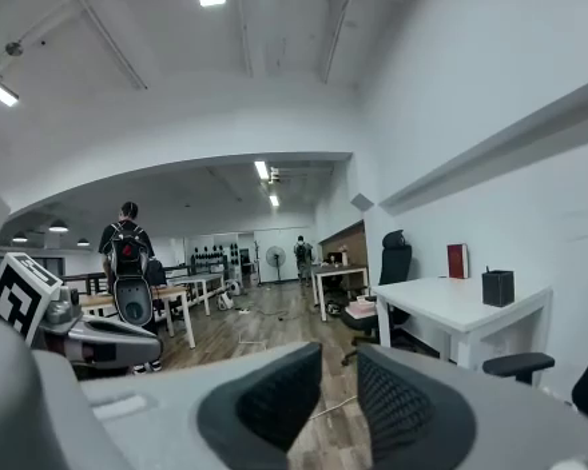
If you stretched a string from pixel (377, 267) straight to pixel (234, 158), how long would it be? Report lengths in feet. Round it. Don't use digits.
seven feet
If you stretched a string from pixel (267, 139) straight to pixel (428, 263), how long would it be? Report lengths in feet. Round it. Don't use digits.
seven feet
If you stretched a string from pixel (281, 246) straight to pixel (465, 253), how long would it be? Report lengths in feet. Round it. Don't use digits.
sixteen feet
